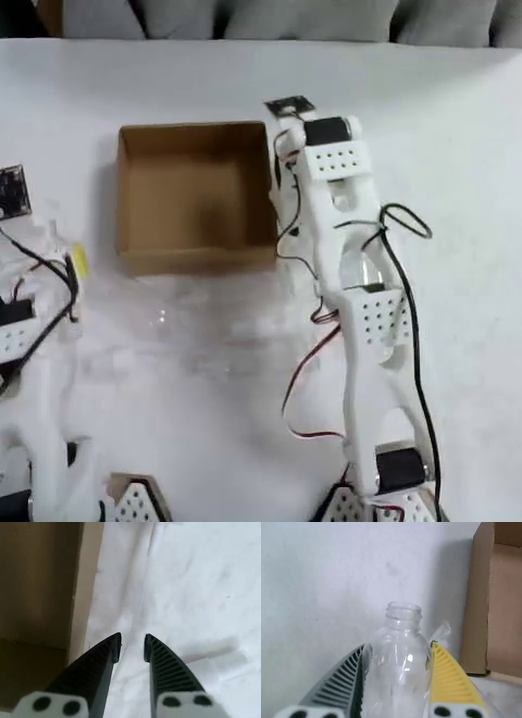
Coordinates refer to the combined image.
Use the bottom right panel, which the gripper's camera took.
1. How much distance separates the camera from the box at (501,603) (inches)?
8.0 inches.
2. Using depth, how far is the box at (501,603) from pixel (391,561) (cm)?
I'd say 13.7 centimeters.
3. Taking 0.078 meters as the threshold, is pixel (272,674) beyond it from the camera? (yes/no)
Yes.
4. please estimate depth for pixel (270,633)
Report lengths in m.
The depth is 0.204 meters.
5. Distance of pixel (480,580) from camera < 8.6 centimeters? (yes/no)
No.
